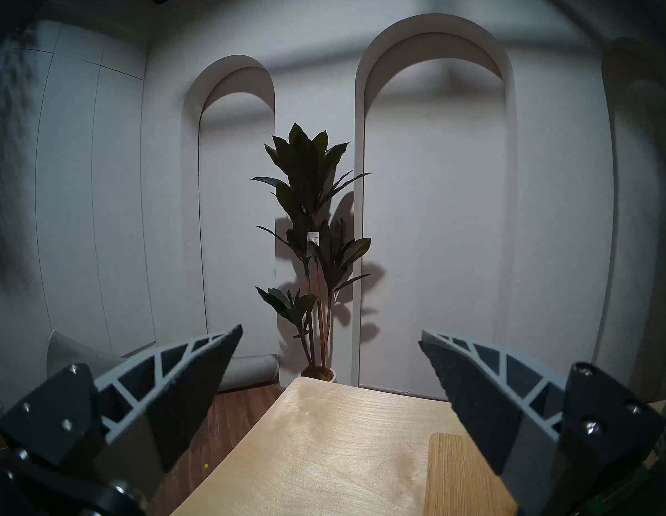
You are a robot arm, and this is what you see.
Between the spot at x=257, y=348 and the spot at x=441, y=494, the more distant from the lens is the spot at x=257, y=348.
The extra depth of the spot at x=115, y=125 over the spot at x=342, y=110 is 0.26 m.
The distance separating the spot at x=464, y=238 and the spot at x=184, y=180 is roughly 1.92 m.
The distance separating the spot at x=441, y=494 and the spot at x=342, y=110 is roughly 1.57 m.
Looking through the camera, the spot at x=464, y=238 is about 1.46 m away.
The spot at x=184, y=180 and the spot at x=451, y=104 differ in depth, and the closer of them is the spot at x=451, y=104.
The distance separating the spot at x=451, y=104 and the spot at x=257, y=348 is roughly 2.08 m.
